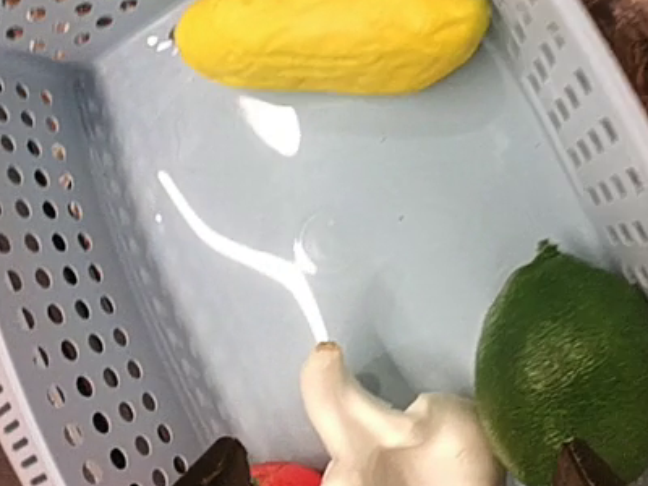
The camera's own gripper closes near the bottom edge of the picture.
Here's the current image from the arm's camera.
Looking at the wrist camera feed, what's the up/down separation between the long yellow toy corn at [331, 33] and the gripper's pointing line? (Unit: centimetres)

Up by 5.7 cm.

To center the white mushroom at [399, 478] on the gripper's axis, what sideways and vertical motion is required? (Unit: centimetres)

Left by 0.1 cm, then down by 7.8 cm.

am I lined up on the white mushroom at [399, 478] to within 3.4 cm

No.

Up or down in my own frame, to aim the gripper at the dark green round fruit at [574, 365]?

Down.

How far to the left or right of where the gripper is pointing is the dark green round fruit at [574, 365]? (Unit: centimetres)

Right by 4.9 cm.

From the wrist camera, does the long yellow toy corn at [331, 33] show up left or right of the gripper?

Left.

